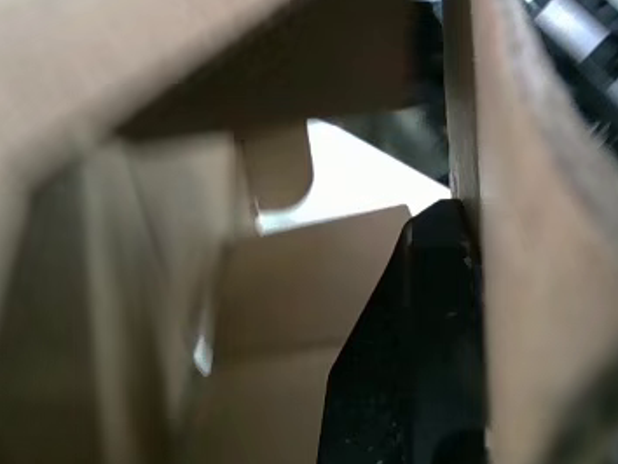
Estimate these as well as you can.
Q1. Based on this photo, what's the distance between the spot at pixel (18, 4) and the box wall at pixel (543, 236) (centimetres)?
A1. 6.1 cm.

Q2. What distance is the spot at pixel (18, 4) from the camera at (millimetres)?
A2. 77 mm.

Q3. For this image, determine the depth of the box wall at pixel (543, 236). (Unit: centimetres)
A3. 5.8 cm.

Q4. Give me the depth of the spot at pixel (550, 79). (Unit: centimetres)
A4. 6.6 cm.

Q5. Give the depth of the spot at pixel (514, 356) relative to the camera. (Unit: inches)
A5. 2.4 in.

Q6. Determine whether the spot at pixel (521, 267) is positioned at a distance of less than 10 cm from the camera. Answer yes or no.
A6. Yes.

